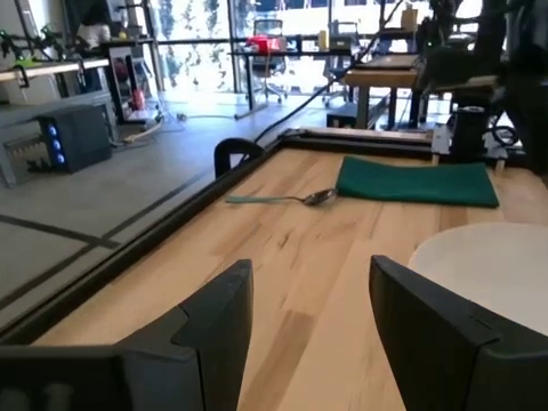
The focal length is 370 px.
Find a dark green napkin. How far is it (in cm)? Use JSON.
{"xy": [456, 184], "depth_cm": 56.5}
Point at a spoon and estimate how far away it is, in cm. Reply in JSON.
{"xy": [319, 198], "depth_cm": 55.0}
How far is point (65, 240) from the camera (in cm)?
222.8
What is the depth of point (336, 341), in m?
0.31
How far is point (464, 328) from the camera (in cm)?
6.4
